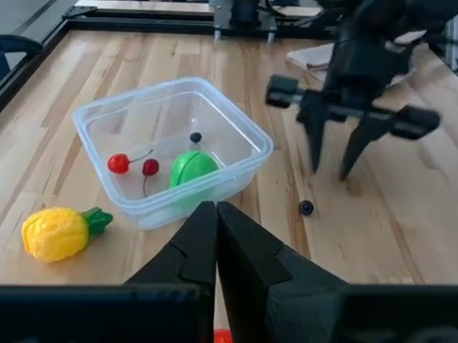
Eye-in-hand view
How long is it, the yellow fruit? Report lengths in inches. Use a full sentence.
The true length of the yellow fruit, not its pixel size, is 2.5in.

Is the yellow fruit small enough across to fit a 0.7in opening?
No.

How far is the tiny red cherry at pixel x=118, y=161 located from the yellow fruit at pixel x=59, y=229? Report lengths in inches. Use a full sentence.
From the tiny red cherry at pixel x=118, y=161 to the yellow fruit at pixel x=59, y=229 it is 4.5in.

